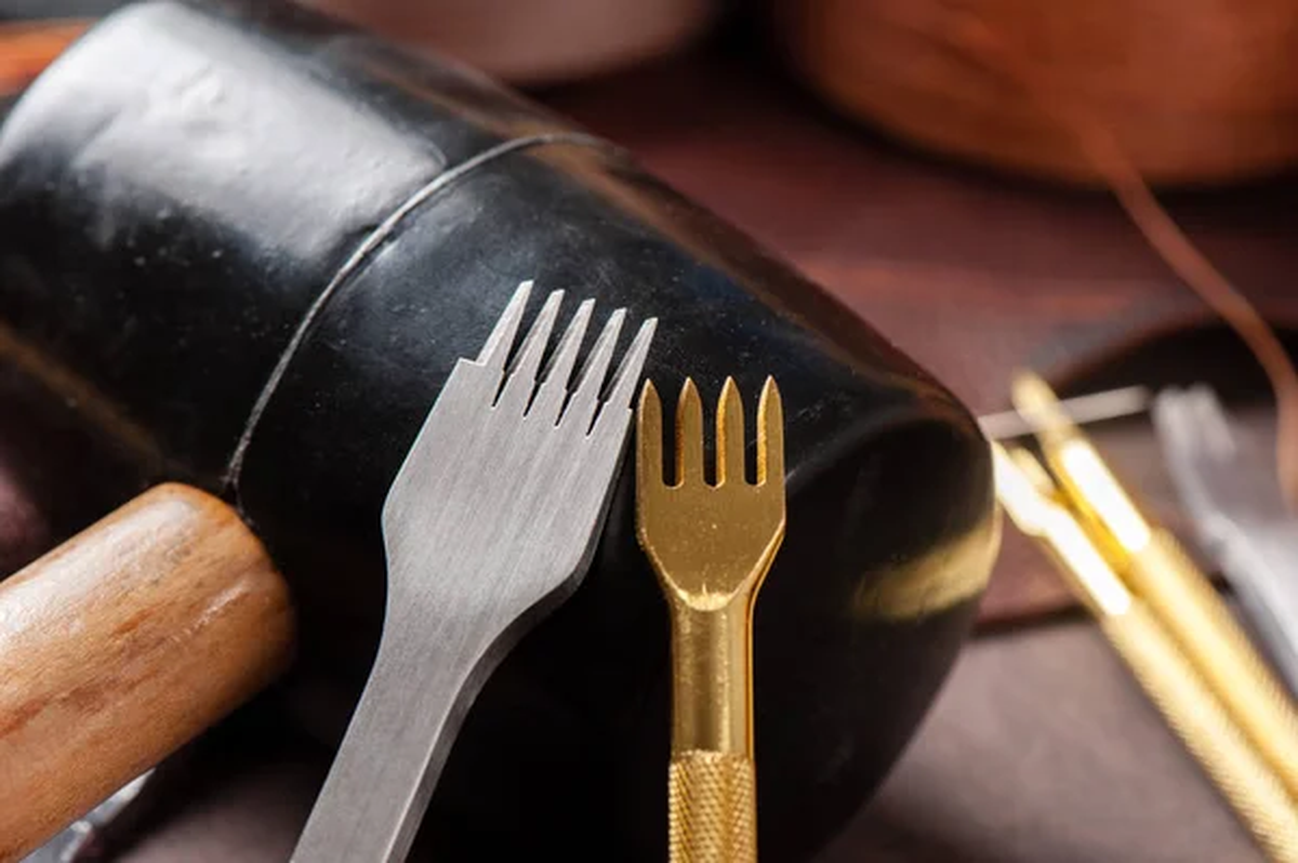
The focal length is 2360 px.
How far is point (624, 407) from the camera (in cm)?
23.5
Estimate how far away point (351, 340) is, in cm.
24.8
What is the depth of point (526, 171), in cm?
25.8
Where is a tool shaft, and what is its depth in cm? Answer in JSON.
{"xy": [712, 678], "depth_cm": 22.7}
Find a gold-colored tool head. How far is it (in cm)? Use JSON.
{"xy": [704, 511], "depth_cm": 23.2}
